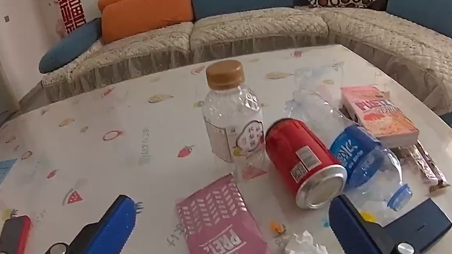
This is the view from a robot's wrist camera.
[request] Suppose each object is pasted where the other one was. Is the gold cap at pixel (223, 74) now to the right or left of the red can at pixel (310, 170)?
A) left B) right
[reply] B
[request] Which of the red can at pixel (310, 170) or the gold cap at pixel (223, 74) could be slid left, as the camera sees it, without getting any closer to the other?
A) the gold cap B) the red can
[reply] A
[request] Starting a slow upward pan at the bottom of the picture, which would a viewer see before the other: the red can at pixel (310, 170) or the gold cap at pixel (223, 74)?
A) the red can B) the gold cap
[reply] A
